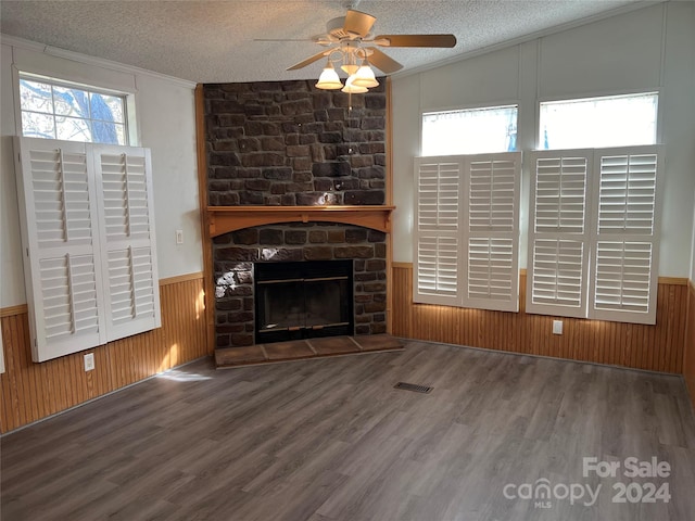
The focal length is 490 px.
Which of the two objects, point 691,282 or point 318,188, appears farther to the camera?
point 318,188

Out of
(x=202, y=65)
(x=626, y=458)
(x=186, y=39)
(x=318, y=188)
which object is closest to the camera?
(x=626, y=458)

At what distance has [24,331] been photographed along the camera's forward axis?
3.40 metres

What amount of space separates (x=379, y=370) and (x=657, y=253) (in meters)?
2.60

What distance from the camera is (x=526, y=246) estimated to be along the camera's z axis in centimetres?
475

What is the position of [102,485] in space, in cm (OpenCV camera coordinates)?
(-138, 127, 275)

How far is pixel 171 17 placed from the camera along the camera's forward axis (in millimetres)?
3174

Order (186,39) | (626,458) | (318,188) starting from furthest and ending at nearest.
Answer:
(318,188) > (186,39) > (626,458)

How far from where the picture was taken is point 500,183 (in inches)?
187

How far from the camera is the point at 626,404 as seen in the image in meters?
3.69

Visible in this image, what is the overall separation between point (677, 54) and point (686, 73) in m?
0.18

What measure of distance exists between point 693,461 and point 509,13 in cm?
341

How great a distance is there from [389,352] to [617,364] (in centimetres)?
212

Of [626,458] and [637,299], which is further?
[637,299]

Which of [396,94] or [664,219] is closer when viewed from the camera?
[664,219]

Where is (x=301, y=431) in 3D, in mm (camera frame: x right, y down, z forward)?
(-318, 1179, 3363)

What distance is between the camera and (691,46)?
3959 millimetres

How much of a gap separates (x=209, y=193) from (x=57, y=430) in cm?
248

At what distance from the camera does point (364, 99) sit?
17.0 ft

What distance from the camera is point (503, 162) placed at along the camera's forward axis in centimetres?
470

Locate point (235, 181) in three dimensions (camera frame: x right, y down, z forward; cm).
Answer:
(-114, -80, 496)

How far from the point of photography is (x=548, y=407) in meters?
3.68

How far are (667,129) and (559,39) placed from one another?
1.24m
